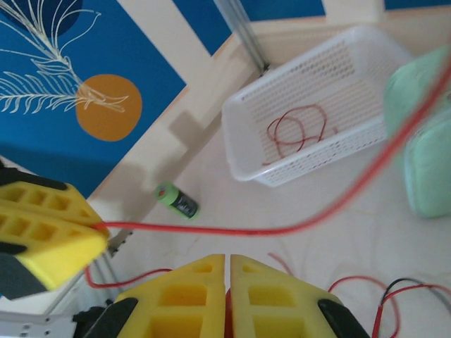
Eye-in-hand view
For someone facing the lens head-on, which arm, left or right, could reach the mint-green case near 425,158 without crossing their body? left
Where would the mint-green case near 425,158 land, bottom or top, once the image is given a quarter-turn clockwise? bottom
